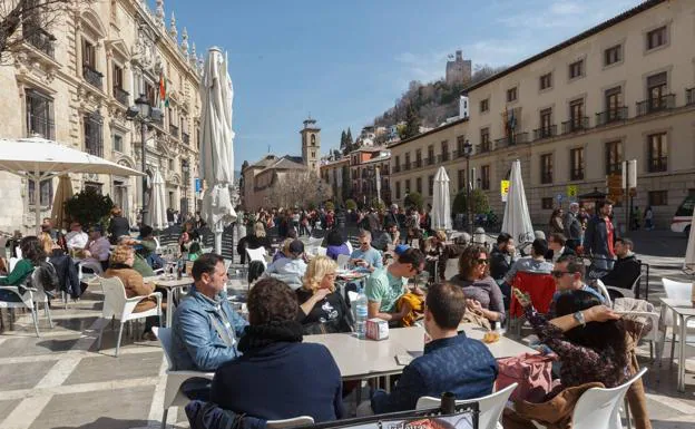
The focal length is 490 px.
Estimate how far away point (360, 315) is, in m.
3.652
